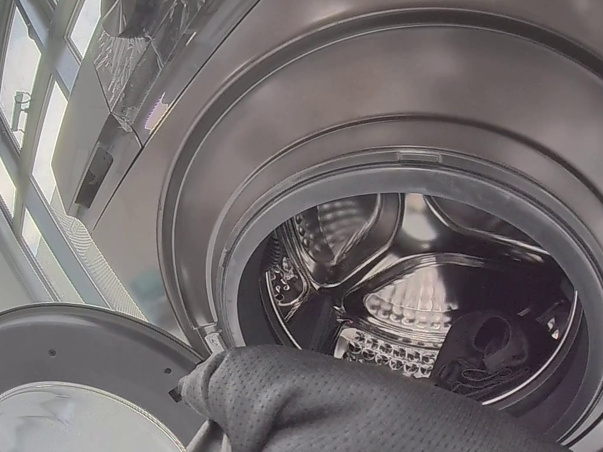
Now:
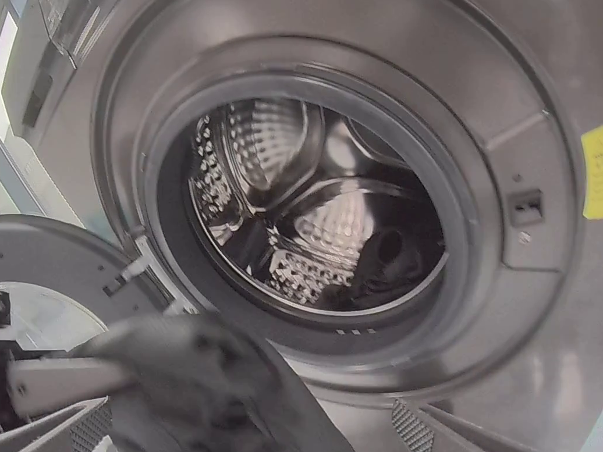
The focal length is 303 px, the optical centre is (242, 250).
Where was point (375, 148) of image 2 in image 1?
[460, 221]
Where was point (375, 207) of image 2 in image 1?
[453, 279]
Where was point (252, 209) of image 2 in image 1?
[317, 285]
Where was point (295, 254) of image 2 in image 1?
[366, 333]
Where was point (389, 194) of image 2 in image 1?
[468, 265]
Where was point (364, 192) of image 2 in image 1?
[442, 264]
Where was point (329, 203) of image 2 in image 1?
[406, 278]
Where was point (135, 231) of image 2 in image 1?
[206, 328]
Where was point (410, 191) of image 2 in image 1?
[495, 262]
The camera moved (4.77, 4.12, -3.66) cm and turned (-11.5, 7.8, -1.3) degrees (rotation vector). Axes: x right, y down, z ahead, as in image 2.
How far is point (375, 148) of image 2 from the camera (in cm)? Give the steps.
Match in image 1: (460, 221)
Lens distortion: too large to triangulate
Depth by eye ~ 43.0 cm
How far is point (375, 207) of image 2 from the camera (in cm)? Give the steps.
Match in image 1: (453, 279)
Lens distortion: too large to triangulate
Depth by eye ~ 50.4 cm
